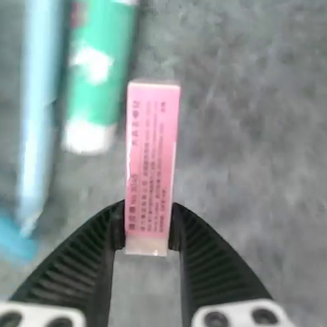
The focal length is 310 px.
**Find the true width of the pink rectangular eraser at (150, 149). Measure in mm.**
17 millimetres.

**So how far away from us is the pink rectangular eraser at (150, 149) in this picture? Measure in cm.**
10.4 centimetres.

